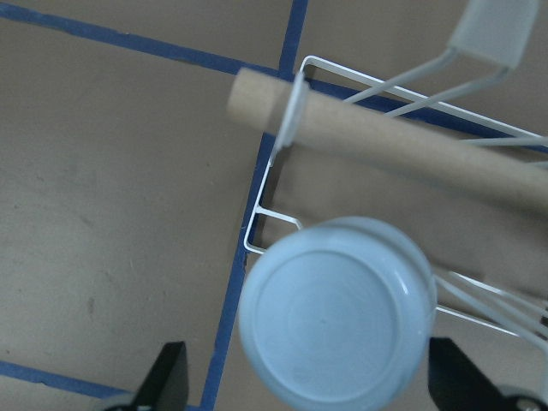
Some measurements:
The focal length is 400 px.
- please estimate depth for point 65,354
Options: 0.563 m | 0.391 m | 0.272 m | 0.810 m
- 0.272 m
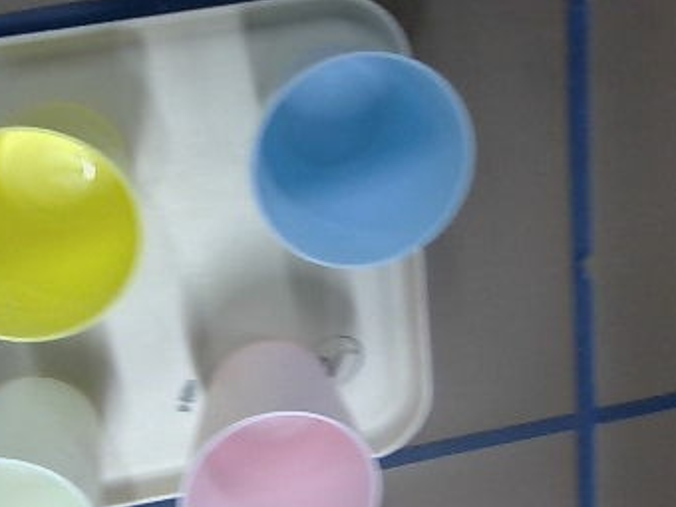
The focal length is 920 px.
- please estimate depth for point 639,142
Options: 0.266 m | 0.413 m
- 0.413 m
